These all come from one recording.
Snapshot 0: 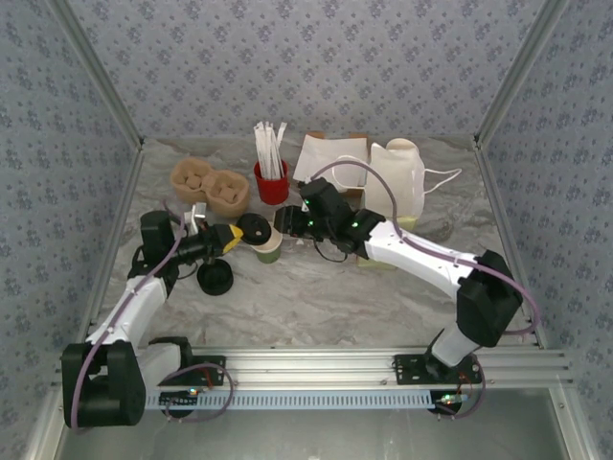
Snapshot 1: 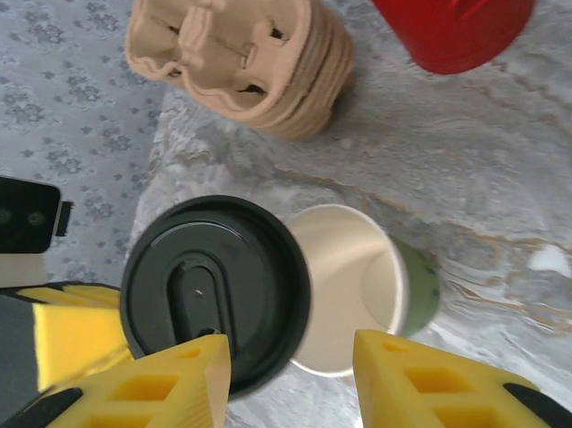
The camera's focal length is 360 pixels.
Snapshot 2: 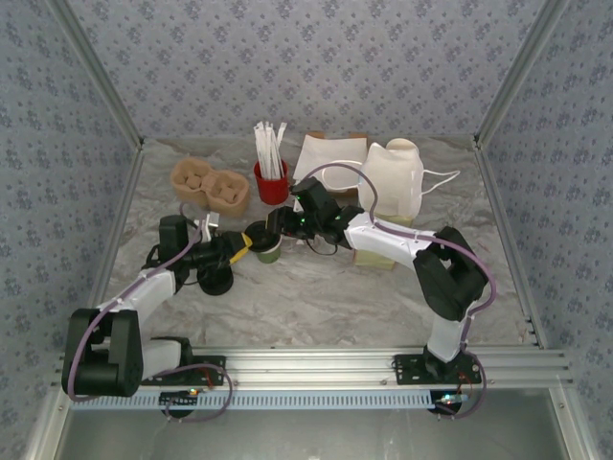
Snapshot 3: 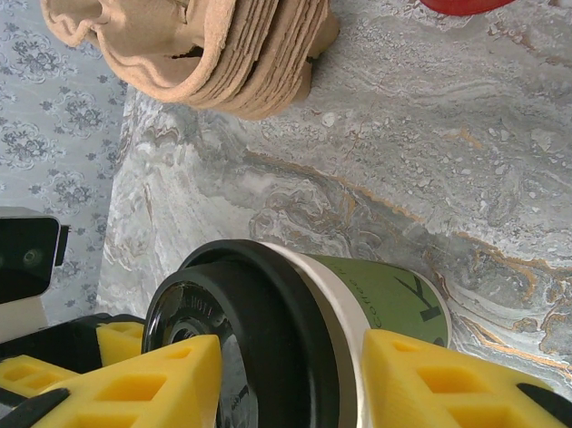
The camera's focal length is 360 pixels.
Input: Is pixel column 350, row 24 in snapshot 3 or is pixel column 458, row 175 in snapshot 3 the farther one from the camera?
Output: Pixel column 350, row 24 in snapshot 3 is deeper.
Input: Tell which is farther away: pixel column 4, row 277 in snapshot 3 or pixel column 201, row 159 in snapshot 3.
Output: Pixel column 201, row 159 in snapshot 3, by depth.
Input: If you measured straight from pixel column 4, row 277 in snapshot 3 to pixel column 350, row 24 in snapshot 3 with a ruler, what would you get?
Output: About 24.5 cm, straight-line.
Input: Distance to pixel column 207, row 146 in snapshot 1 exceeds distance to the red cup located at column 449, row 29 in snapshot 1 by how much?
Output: 23.9 cm farther.
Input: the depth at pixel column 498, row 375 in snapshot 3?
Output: Around 6.5 cm.
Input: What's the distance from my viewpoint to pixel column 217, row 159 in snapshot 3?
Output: Pixel column 217, row 159 in snapshot 3 sits about 33.2 cm away.
